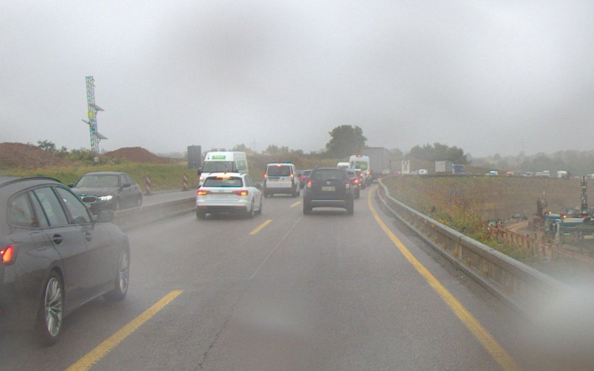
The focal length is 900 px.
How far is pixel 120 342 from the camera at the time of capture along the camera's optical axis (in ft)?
27.1

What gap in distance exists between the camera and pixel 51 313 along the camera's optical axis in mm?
6572

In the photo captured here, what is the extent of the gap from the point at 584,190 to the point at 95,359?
4241mm

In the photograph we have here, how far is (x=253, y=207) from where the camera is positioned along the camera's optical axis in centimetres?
2770

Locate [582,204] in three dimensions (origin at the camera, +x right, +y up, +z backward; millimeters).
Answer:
(2393, -153, -7408)

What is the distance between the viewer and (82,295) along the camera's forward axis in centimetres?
676

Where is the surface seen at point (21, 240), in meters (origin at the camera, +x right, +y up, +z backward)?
(-1.95, -0.37, -6.53)

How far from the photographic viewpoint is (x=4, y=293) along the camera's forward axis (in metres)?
6.66

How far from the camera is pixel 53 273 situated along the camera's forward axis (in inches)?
264

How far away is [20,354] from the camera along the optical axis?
630 cm

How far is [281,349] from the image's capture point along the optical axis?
796 centimetres

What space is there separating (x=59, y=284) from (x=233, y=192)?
20.9m

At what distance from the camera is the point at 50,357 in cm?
733

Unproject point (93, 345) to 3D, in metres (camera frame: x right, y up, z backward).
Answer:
(-1.78, -1.34, -8.02)

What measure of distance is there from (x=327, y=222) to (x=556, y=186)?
762 inches

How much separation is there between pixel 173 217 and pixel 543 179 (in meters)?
20.9
